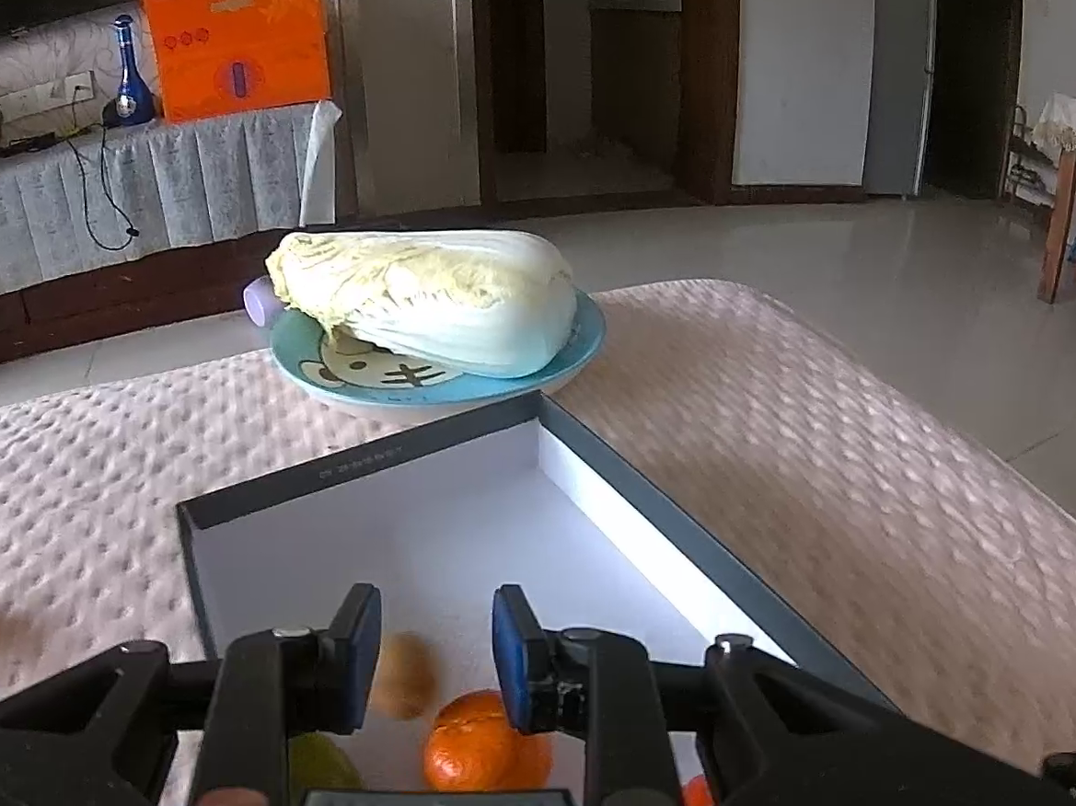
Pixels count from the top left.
will need to grip the cabbage, how wide is it
Answer in centimetres. Just the number.
7.5
which is deeper the green fruit or the cabbage
cabbage
Distance of the orange near <472, 750> from the lens, in centimetres? Just the number.
18.0
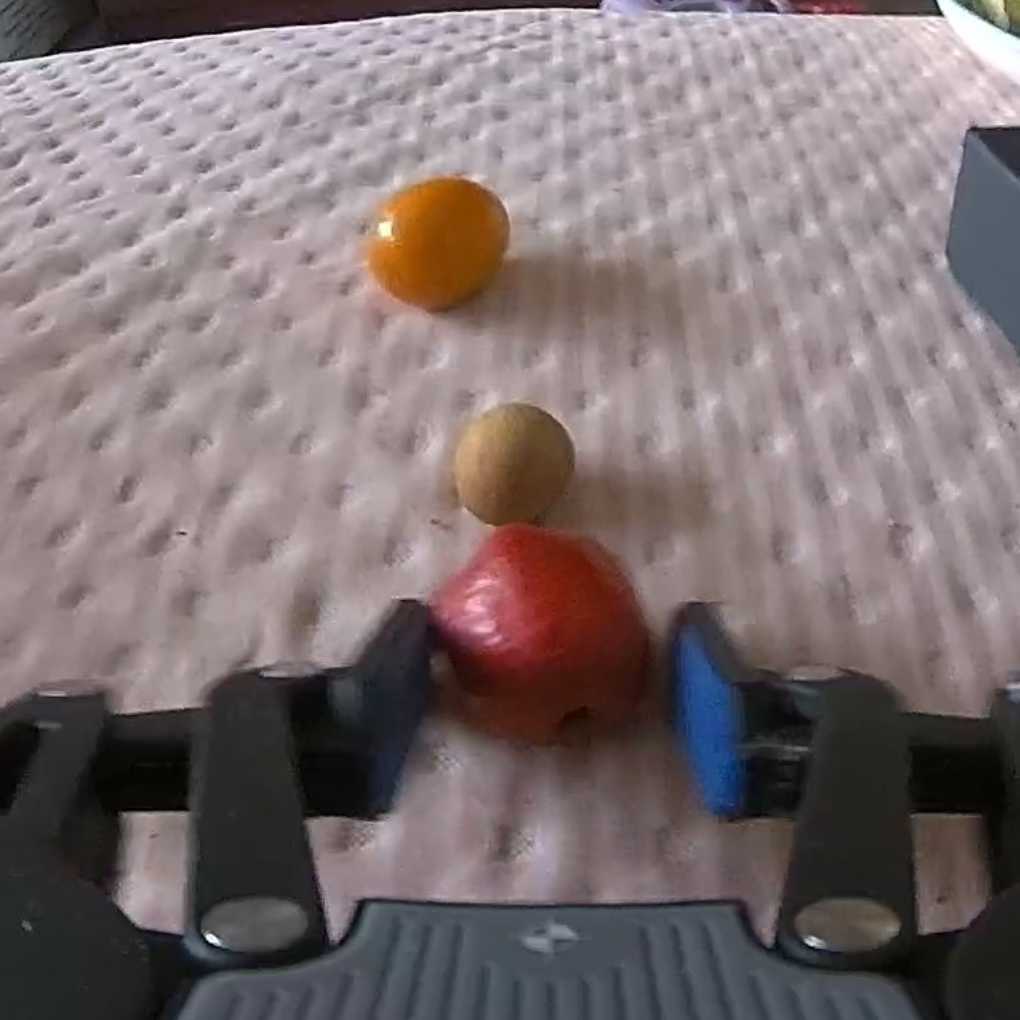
will need to grip the orange near <439, 238>, how wide is it
Answer in centimetres. Just the number.
3.3
which is deeper the brown fruit near <514, 455> or the red fruit near <544, 631>
brown fruit
Distance of the orange near <439, 238> from the lens, in centimetres? Just the number.
24.4
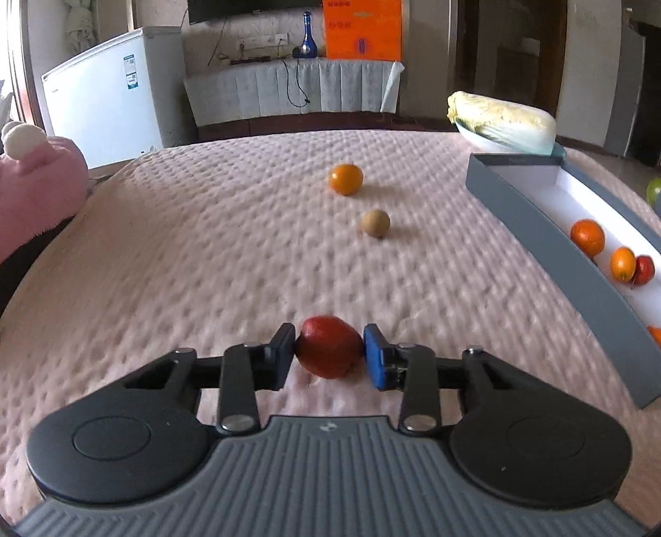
Distance of the red fruit near <329, 345> from the lens, in centimetres? Just the number.
14.2
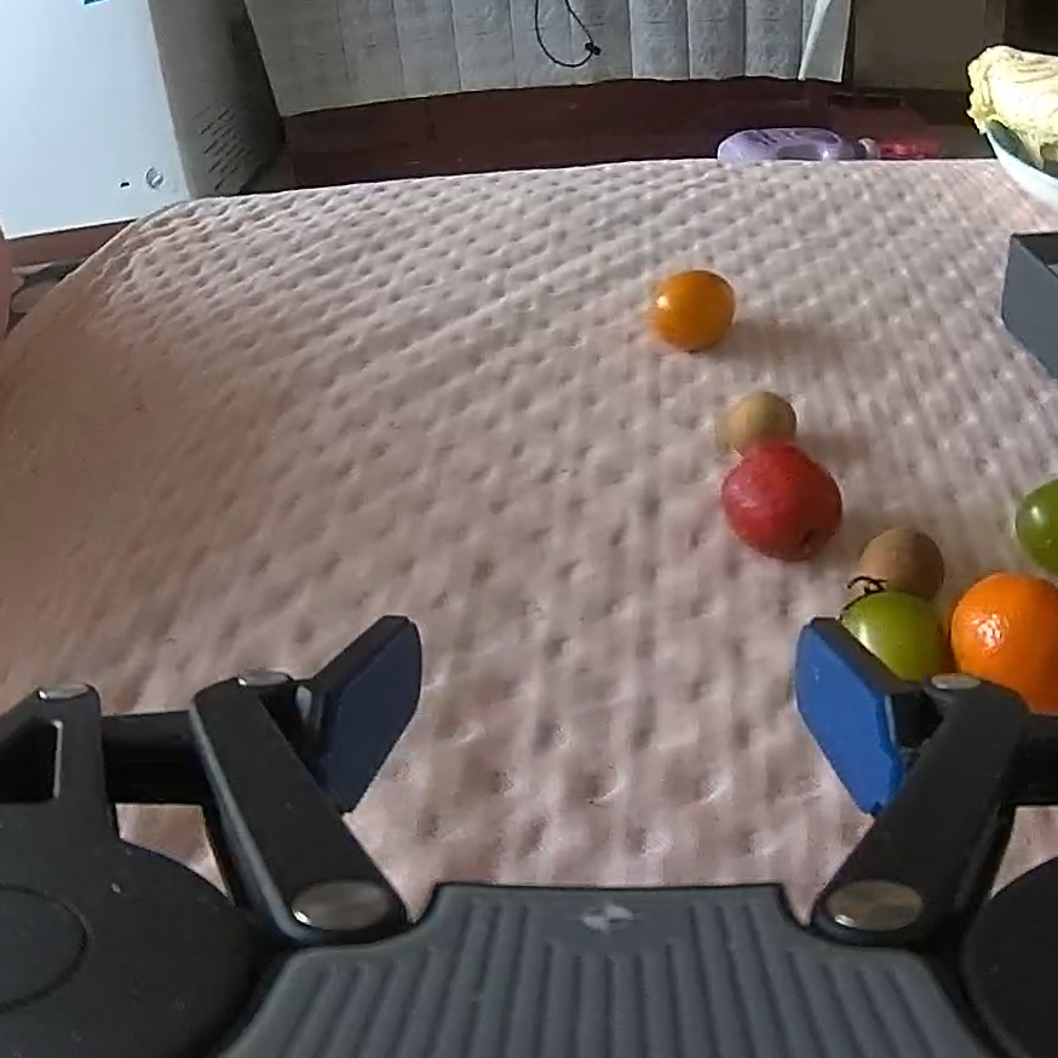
Distance of the red fruit near <777, 499> from the lens, in centimetres? Just the number.
26.0
